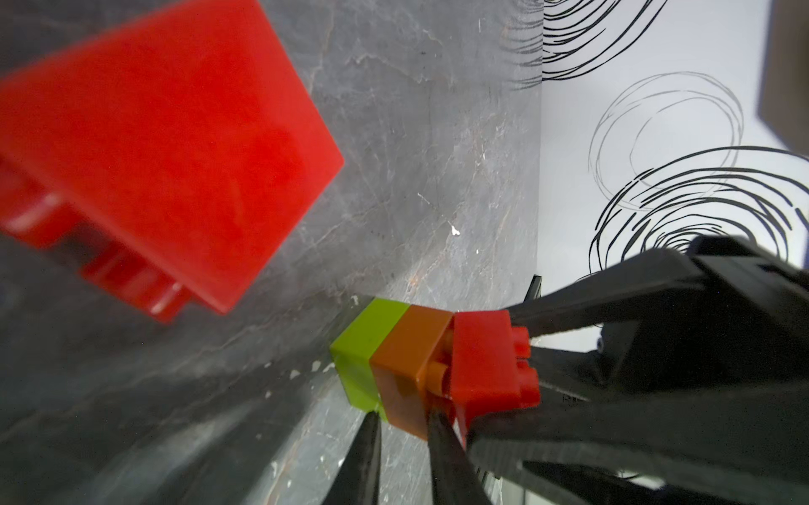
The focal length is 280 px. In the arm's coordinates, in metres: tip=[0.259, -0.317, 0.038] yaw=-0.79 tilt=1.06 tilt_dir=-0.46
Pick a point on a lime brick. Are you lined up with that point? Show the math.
Lime brick: at (367, 345)
Going straight down, the gripper lands at: (402, 414)
Error right in the picture ~ 0.003 m
Error up in the picture ~ 0.018 m
Picture right, in the arm's axes = (cos(yaw), sin(yaw)) = (cos(-0.79), sin(-0.79)) = (0.704, -0.710)
Picture up, in the arm's axes = (-sin(yaw), cos(yaw)) = (0.710, 0.704)
Move = error right * picture right + error up * picture up = 0.003 * (0.704, -0.710) + 0.018 * (0.710, 0.704) = (0.015, 0.011) m
New position = tip + move = (0.259, -0.317) + (0.015, 0.011) = (0.274, -0.306) m
Distance to move = sqrt(0.015**2 + 0.011**2) = 0.019 m
Lined up (within 0.02 m)? 0.019 < 0.02, so yes
